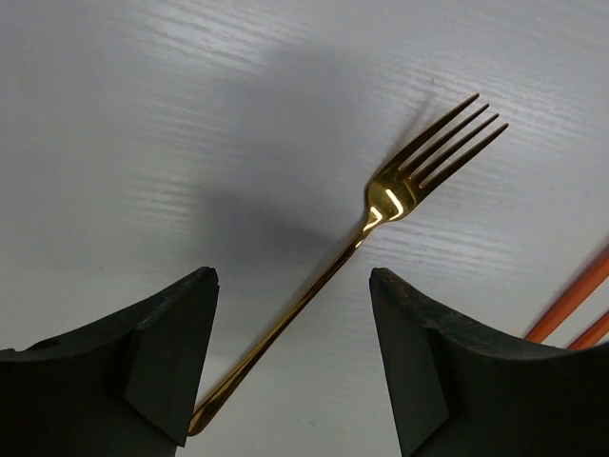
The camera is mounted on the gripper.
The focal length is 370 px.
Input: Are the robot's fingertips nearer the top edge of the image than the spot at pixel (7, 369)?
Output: yes
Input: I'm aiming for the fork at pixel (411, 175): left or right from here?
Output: right
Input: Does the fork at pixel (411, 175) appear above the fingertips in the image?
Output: yes
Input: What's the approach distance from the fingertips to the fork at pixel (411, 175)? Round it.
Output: 3 cm
